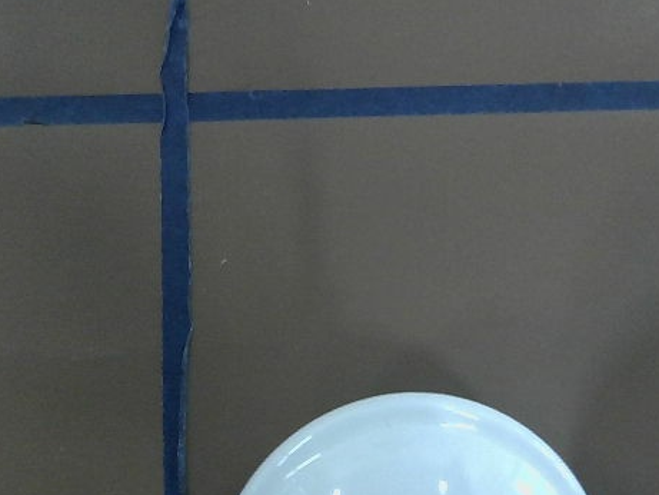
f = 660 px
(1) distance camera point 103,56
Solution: Around 23.1 cm.
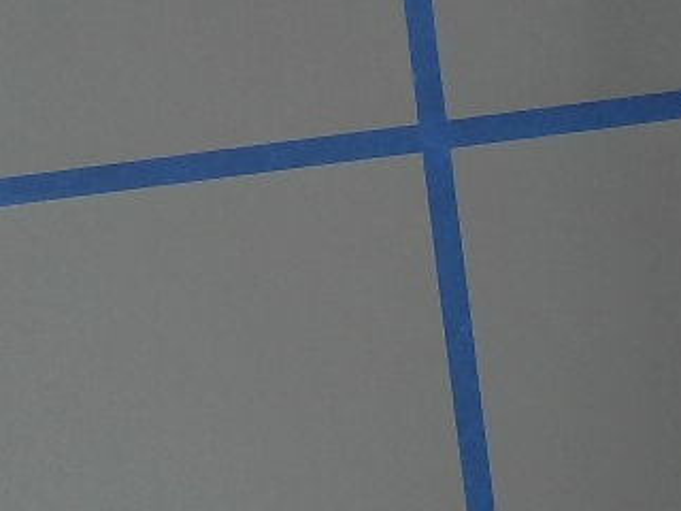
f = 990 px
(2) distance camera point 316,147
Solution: Around 35.4 cm.
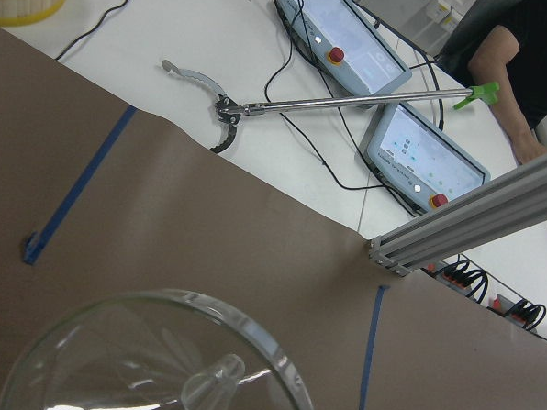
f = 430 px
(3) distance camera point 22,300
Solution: Around 39.2 cm.
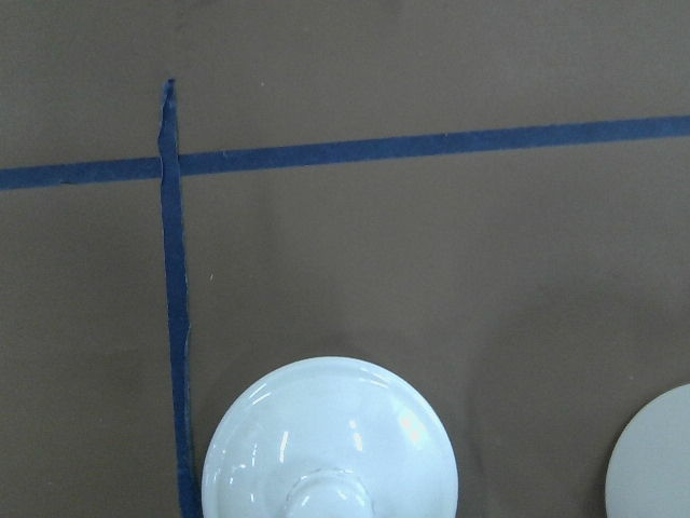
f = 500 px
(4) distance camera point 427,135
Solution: Around 23.4 cm.
